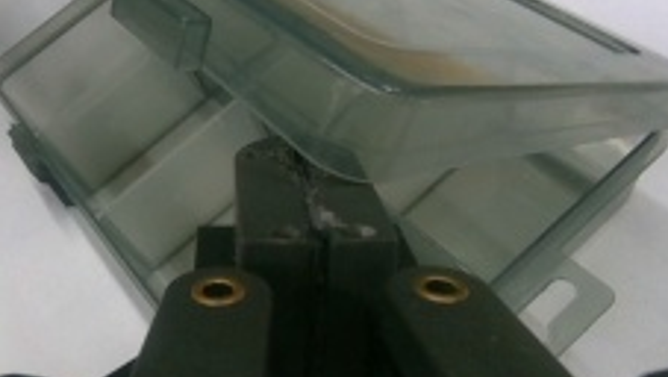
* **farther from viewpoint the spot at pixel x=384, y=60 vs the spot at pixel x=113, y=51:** the spot at pixel x=113, y=51
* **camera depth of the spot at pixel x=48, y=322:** 22.1 cm
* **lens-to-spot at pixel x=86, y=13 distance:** 25.1 cm
